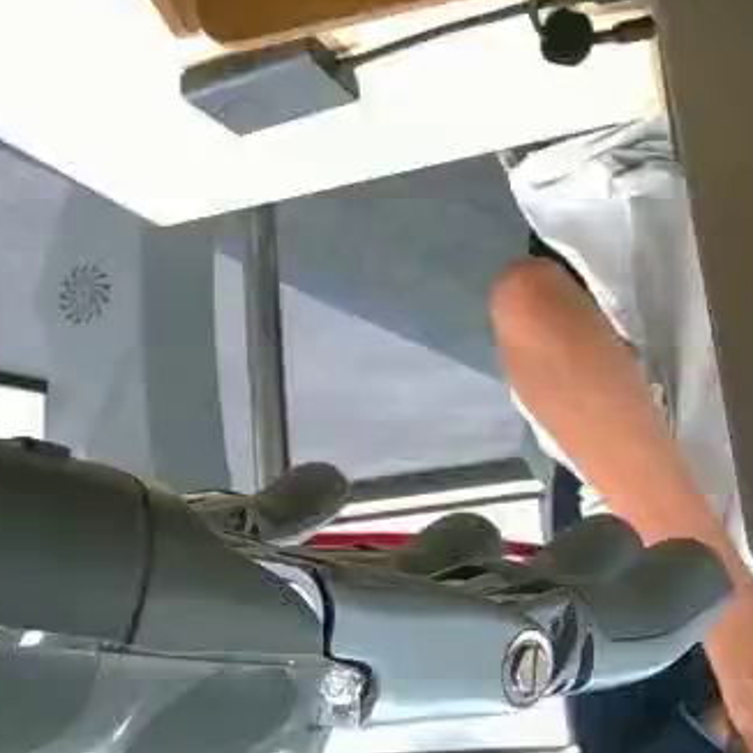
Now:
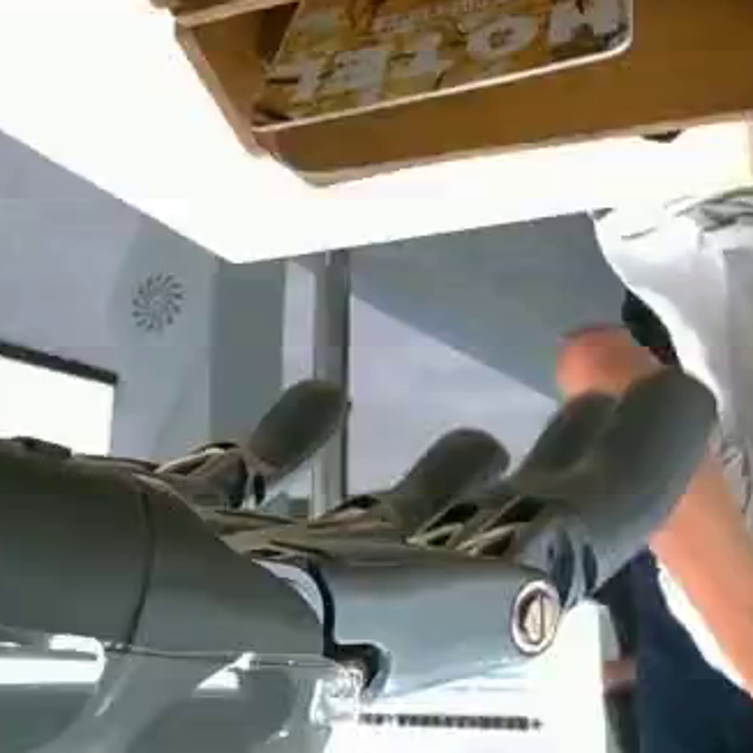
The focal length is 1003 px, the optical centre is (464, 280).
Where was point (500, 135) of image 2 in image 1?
out of view
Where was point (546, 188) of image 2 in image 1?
[464, 127]
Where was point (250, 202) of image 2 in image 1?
[175, 152]
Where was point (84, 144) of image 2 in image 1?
[3, 103]
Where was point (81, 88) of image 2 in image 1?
out of view
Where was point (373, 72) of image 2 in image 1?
out of view
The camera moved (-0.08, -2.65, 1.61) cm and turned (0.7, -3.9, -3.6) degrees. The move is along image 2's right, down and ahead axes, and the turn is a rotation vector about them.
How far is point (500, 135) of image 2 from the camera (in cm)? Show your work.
Match in image 1: out of view, so can't triangulate
Estimated depth ≈ 16.9 cm
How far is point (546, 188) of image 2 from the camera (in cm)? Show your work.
Match in image 1: (464, 127)
Lens distortion: small
With the camera's turn undone = (464, 127) rotated by (-0.7, 3.9, 3.6) degrees = (542, 142)
Parallax in y = 142 − 188 = -46 px
Pixels from centre = 142 − 280 = -138 px
Depth = (focal length × move down − pixels from centre × move ahead) ÷ parallax = (1003 × (-2.65) − (-138) × 1.61) ÷ (-46) = (-2657.95 − (-222.18)) ÷ (-46) = -2435.77 ÷ (-46) = 53.0 cm
